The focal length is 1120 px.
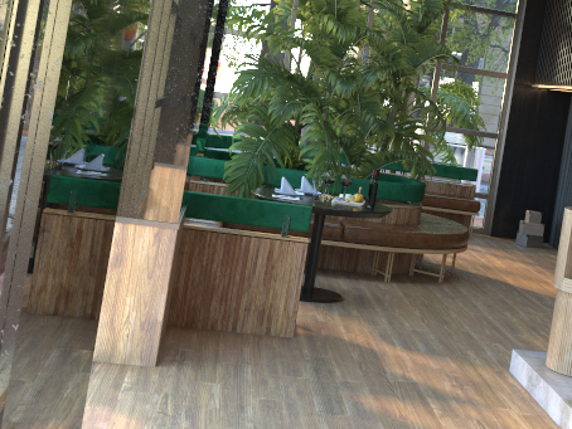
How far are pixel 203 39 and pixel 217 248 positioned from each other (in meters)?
1.64

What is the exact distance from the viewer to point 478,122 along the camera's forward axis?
48.0ft

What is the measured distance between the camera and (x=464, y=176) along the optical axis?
14.5 meters

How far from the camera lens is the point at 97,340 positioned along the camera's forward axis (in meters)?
6.39

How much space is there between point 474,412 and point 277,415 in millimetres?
1130

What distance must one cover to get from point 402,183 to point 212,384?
5.39 m

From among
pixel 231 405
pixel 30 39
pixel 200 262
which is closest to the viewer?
pixel 30 39

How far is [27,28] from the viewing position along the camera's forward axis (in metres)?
1.31

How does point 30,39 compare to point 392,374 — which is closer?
point 30,39

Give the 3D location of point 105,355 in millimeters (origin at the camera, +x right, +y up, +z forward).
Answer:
(-928, -734, 6408)

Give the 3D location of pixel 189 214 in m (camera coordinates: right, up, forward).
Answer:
(-0.59, 0.01, 7.37)

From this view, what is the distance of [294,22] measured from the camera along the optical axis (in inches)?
563

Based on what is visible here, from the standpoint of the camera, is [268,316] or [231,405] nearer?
[231,405]

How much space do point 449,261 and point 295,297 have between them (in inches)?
184

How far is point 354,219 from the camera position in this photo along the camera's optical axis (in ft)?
33.8

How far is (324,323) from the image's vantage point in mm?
8007

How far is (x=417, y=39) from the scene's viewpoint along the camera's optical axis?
10.8 metres

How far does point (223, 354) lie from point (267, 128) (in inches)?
152

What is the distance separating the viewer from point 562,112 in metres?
14.4

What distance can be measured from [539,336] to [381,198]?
2.42 m

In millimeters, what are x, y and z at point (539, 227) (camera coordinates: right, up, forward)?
(3159, -193, 13918)

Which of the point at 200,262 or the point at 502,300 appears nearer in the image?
the point at 200,262

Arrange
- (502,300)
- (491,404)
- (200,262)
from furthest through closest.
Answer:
(502,300), (200,262), (491,404)
